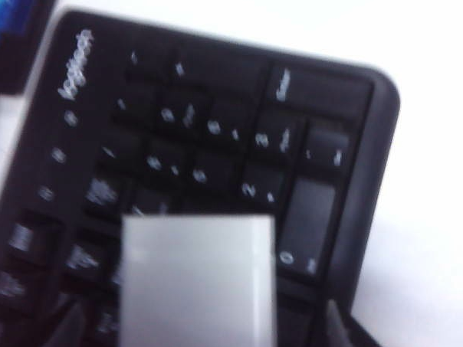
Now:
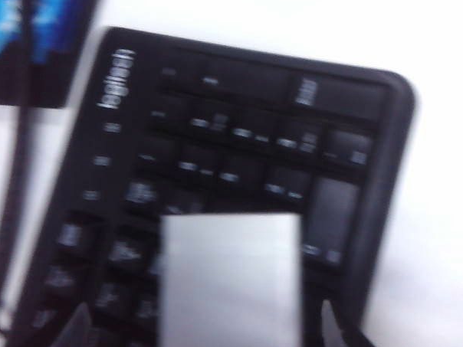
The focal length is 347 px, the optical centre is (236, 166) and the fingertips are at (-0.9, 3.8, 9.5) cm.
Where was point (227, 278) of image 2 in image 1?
[192, 287]
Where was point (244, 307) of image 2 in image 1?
[211, 321]
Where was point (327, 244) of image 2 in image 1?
[305, 253]
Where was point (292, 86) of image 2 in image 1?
[268, 80]
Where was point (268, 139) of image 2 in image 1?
[242, 136]
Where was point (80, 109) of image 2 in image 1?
[33, 99]
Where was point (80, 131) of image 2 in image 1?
[33, 123]
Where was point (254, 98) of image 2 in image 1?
[228, 91]
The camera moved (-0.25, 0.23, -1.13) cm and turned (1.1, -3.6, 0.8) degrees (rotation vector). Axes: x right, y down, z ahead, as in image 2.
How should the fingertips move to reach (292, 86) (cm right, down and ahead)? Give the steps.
In image 1: (268, 80)
Lens distortion: small
Without the rotation = (268, 80) rotated by (-1.1, 3.6, -0.8) degrees = (289, 86)
Parallax in x = 289 − 292 = -3 px, too small to triangulate
Estimated depth ≈ 14.1 cm
Right of the camera = (x − centre x) × depth / focal length = (292 − 236) × 14.1 / 347 = 2.3 cm
Down from the camera = (y − centre y) × depth / focal length = (86 − 166) × 14.1 / 347 = -3.3 cm
From the fingertips = (right, down, depth) − fingertips = (2.3, -3.3, 14.1) − (-0.9, 3.8, 9.5) = (3.2, -7.1, 4.6) cm
Between the fingers? no
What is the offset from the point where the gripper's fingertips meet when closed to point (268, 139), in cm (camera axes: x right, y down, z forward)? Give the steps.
In image 1: (242, 136)
Lens distortion: small
Without the rotation = (242, 136) rotated by (-1.1, 3.6, -0.8) degrees = (263, 142)
Parallax in x = 263 − 268 = -5 px, too small to triangulate
Estimated depth ≈ 14.0 cm
Right of the camera = (x − centre x) × depth / focal length = (268 − 236) × 14.0 / 347 = 1.3 cm
Down from the camera = (y − centre y) × depth / focal length = (139 − 166) × 14.0 / 347 = -1.1 cm
From the fingertips = (right, down, depth) − fingertips = (1.3, -1.1, 14.0) − (-0.9, 3.8, 9.5) = (2.2, -4.9, 4.5) cm
Between the fingers? no
